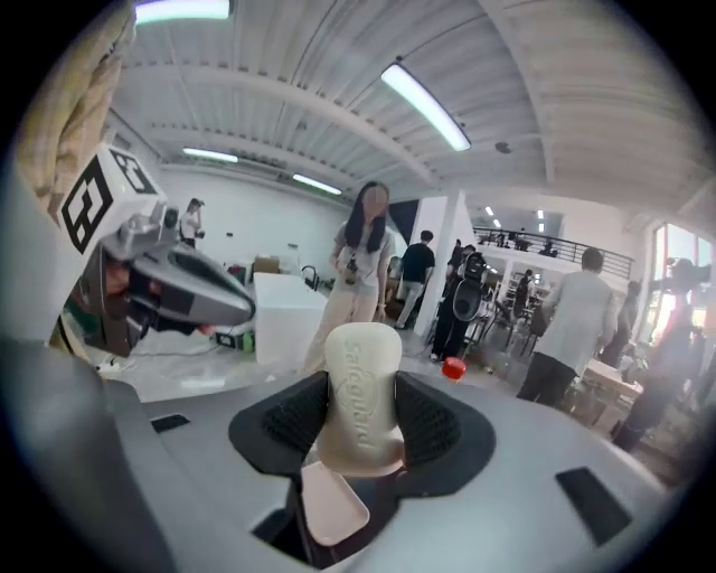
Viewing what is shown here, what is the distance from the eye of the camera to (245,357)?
53.22 inches

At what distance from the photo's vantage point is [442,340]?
212.9cm

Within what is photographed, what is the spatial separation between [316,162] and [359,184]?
1132mm

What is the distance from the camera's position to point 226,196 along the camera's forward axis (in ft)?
11.315

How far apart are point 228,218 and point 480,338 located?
20.328 feet

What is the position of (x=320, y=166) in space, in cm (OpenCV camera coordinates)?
(-91.2, -266.7, 312.6)

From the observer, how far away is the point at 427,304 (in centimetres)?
297.4

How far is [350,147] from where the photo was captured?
244.5 cm

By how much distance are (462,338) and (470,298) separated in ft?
1.892

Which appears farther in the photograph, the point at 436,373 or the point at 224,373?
the point at 436,373

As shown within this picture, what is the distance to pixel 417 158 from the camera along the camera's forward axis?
2297 mm

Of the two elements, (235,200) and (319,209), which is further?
(319,209)

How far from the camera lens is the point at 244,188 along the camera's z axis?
3.640 metres

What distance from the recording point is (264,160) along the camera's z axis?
3.129 metres

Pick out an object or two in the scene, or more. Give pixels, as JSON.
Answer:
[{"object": "soap", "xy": [363, 391]}]

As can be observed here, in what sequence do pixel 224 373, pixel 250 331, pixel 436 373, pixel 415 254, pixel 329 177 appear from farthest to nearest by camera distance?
pixel 329 177 > pixel 415 254 > pixel 436 373 > pixel 250 331 > pixel 224 373

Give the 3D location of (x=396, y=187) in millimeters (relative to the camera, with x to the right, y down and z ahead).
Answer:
(792, -2425, 3618)

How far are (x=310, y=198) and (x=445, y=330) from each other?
500.6 centimetres
